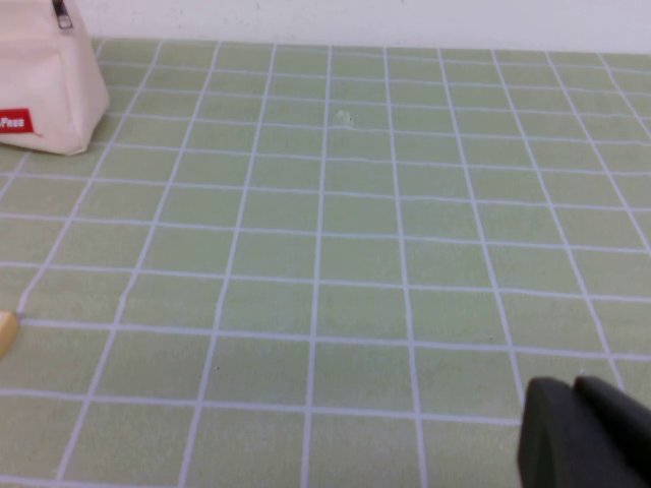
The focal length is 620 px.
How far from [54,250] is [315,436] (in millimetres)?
183

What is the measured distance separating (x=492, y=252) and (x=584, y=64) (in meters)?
0.284

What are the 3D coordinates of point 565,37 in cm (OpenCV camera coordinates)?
(21.6, -19.7, 55.7)

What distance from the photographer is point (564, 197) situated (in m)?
0.405

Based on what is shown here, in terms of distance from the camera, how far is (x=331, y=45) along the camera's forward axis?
558mm

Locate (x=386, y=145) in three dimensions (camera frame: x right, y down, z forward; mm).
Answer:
(45, -80, 441)

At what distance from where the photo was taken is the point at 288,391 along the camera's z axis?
11.18 inches

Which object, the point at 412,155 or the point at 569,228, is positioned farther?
the point at 412,155

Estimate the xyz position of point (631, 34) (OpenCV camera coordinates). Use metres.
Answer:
(0.275, -0.200, 0.555)

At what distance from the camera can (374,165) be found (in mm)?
422

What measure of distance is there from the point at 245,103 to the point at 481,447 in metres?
0.316

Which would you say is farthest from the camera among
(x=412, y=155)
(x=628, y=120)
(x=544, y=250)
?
(x=628, y=120)

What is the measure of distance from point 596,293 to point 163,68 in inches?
14.63

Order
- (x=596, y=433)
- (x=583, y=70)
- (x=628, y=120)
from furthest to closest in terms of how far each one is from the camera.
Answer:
(x=583, y=70), (x=628, y=120), (x=596, y=433)

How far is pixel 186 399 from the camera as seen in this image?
0.279 meters

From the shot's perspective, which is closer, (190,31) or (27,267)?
(27,267)

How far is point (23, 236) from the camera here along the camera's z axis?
0.351m

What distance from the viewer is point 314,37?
1.824 feet

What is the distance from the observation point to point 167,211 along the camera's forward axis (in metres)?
0.374

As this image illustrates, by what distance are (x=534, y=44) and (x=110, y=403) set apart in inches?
18.89

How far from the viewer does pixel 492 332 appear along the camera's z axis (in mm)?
317

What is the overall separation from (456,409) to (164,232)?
0.191 m

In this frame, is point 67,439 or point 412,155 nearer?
point 67,439
